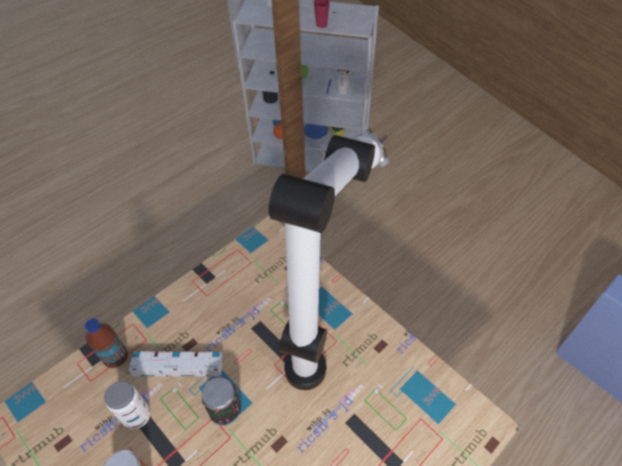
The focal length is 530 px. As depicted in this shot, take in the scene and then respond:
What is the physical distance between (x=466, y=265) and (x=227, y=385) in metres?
1.587

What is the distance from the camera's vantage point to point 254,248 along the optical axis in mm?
1519

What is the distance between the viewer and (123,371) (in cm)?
130.3

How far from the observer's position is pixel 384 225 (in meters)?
2.608

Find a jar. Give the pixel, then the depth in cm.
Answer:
(221, 401), 113.7 cm

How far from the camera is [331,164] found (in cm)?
93.2

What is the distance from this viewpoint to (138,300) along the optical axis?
2375 mm

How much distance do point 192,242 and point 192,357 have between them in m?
1.340

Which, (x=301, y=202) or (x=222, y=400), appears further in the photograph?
(x=222, y=400)

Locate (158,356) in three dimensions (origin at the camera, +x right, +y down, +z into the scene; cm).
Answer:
(-36.0, 29.3, 128.3)

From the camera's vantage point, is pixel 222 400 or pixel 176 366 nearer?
pixel 222 400

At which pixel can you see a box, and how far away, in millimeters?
(176, 364), 1269 millimeters

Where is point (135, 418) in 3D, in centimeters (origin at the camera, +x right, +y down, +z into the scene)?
(-37.9, 40.2, 117.3)

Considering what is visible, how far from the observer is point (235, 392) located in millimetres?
1168

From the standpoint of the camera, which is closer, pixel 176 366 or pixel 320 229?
pixel 320 229

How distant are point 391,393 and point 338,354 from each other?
0.159 m

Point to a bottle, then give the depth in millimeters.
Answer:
(105,343), 1221 millimeters

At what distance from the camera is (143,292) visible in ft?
7.877

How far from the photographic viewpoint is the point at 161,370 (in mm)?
1264

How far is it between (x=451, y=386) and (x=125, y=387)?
2.408 feet
